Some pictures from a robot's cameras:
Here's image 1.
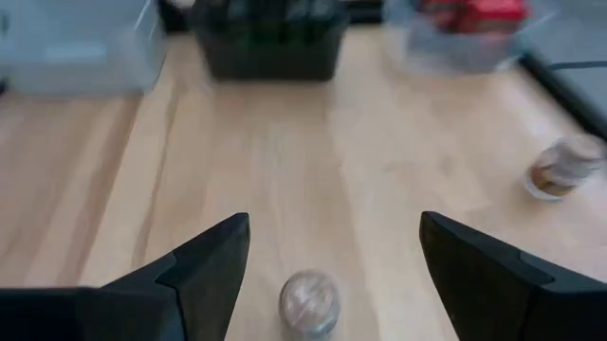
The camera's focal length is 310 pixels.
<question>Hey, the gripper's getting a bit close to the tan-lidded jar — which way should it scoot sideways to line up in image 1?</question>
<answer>right</answer>
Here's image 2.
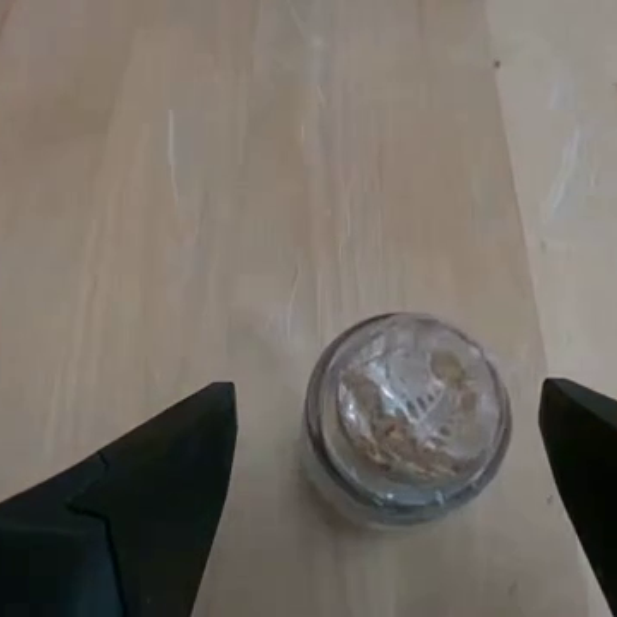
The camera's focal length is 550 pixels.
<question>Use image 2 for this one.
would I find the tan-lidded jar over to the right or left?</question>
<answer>right</answer>
